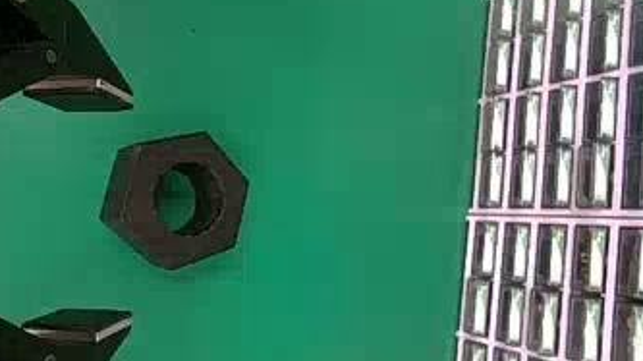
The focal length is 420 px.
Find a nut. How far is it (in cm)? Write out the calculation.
Pixel: (139, 203)
Opposite edges: (105, 200), (244, 200)
Size in pixels = 244 - 105 = 139 px
True size ~ 9.2 cm
Depth = focal length * true size / size in pixels = 420 * 9.2 / 139 = 27.8 cm
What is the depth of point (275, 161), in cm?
38.4
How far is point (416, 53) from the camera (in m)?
0.51
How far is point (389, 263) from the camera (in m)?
0.48
